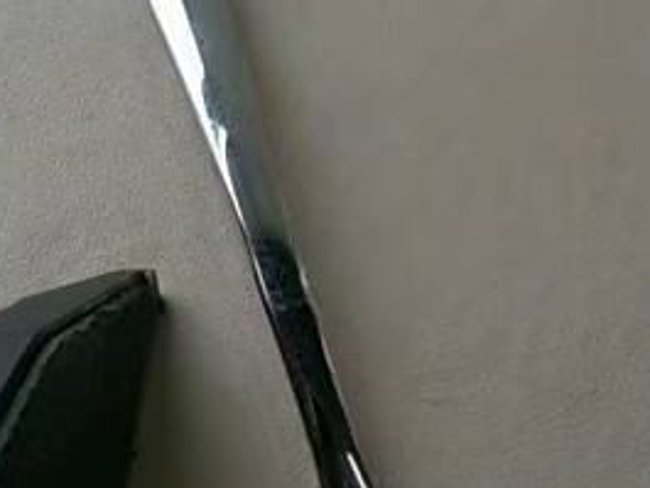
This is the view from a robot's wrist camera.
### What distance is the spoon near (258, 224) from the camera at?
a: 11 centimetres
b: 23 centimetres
a

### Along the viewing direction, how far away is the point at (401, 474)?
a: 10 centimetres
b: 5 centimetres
a

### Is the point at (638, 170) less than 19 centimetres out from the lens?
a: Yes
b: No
a

